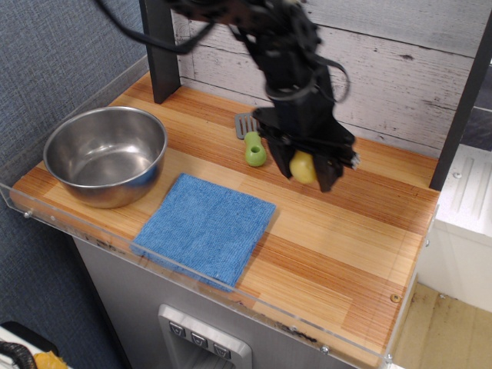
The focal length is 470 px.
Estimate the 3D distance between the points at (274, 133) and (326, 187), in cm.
6.6
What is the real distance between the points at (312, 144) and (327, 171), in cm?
2.7
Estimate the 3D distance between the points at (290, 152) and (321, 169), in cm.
4.9
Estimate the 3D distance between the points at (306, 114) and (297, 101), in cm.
1.9
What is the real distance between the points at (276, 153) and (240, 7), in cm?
17.6
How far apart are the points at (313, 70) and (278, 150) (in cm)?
8.3
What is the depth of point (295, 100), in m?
0.354
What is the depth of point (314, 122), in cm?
38.3
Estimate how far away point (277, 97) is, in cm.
35.0
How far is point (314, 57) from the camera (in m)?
0.346
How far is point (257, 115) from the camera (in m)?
0.414
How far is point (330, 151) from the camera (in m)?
0.380
